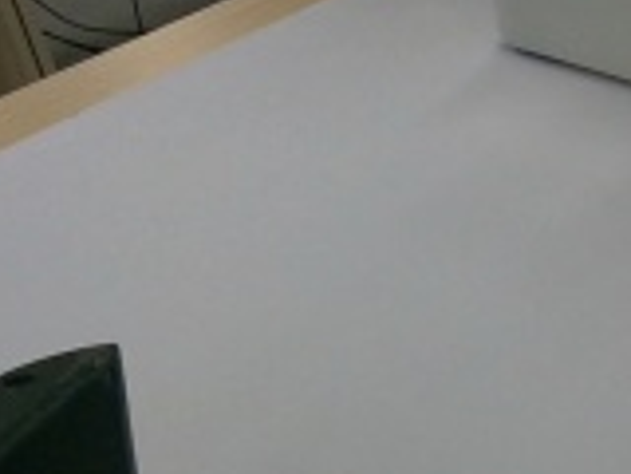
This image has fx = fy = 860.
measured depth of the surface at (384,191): 36.0 cm.
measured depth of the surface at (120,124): 43.5 cm.
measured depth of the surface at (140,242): 35.2 cm.
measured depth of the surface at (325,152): 39.2 cm.
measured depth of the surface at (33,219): 37.6 cm.
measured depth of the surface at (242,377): 28.2 cm.
